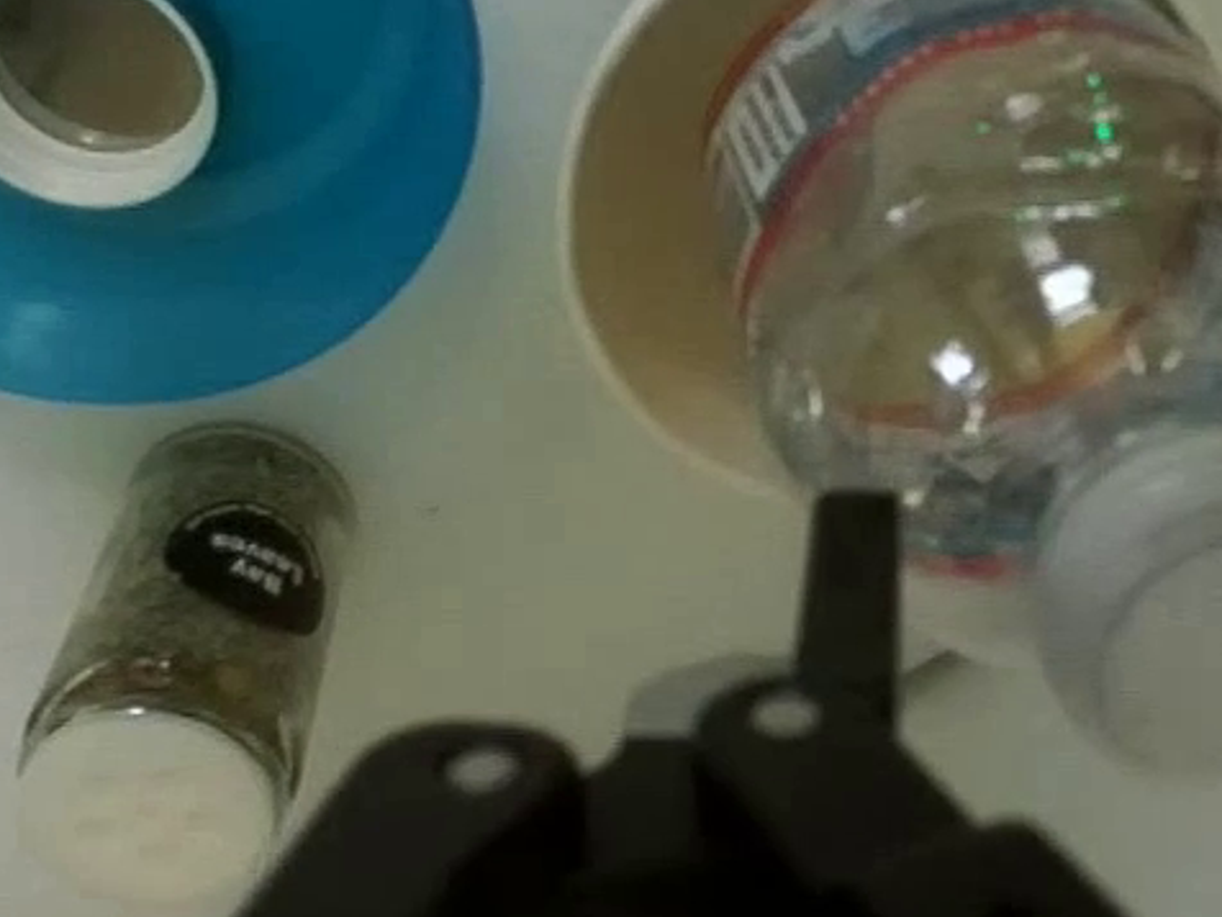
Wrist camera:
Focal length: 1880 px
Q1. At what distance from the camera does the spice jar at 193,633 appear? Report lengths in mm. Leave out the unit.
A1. 310

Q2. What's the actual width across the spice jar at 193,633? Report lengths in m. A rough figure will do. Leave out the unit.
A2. 0.04

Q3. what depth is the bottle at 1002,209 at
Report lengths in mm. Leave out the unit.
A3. 179

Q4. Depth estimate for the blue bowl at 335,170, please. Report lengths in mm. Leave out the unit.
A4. 322

